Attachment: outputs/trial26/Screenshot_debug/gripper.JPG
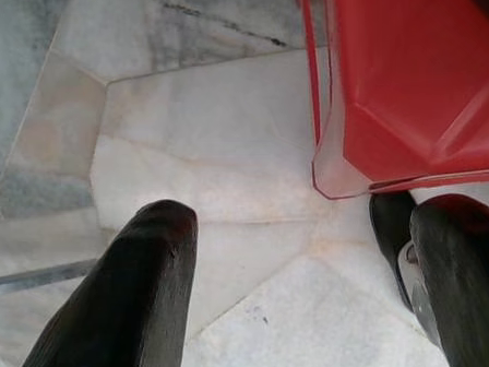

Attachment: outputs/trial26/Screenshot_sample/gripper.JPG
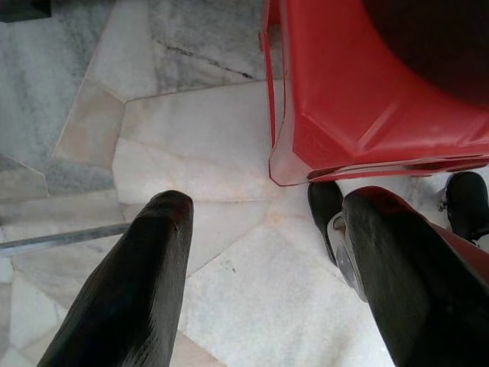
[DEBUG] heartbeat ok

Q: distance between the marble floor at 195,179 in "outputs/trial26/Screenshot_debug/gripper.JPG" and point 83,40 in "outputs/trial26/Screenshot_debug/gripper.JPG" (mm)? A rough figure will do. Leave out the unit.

262

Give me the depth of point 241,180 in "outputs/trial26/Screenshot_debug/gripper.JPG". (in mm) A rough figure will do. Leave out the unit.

634

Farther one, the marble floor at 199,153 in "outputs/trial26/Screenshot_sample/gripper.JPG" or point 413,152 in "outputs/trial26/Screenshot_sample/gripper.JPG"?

marble floor at 199,153 in "outputs/trial26/Screenshot_sample/gripper.JPG"

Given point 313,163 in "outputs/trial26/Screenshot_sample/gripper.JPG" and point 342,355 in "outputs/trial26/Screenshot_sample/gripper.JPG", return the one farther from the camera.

point 342,355 in "outputs/trial26/Screenshot_sample/gripper.JPG"

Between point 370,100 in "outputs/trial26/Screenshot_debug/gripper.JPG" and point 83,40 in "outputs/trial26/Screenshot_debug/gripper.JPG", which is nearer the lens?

point 370,100 in "outputs/trial26/Screenshot_debug/gripper.JPG"

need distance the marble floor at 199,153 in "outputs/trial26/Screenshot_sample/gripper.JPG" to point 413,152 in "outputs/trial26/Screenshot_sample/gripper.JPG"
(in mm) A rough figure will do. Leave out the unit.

501

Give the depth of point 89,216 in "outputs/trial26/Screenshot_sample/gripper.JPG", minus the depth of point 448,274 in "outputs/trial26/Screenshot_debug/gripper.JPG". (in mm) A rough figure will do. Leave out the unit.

591

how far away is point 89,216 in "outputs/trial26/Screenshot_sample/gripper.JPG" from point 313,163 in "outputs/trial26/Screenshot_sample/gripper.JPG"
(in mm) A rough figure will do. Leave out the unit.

595

